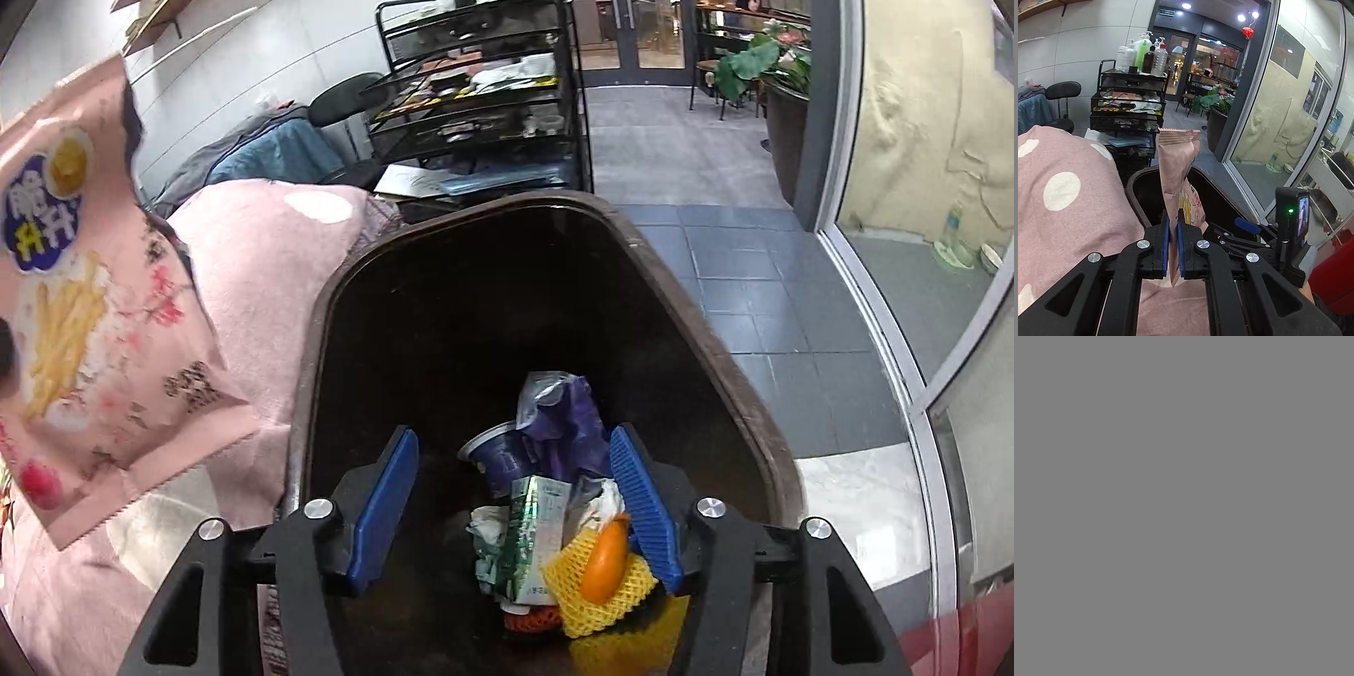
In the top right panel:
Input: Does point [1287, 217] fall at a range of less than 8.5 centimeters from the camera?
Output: No.
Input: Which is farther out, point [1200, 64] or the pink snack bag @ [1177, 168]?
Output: point [1200, 64]
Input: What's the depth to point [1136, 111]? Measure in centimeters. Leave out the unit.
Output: 62.1
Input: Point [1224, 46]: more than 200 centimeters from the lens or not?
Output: Yes.
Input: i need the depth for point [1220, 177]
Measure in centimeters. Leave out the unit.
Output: 158.1
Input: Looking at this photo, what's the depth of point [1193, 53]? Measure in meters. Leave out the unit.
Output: 3.456
